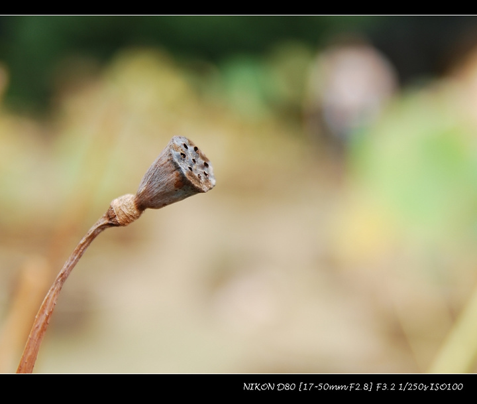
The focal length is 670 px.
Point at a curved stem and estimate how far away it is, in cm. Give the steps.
Pixel: (53, 297)
Edge pixels: (16, 371), (106, 212)
Size in the image = √((106 - 16)² + (371 - 212)²) = 183 px
Real size ≈ 13.5 cm
Distance from the camera = focal length · real size / size in the image = 670 · 13.5 / 183 = 49.4 cm
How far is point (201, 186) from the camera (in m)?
0.543
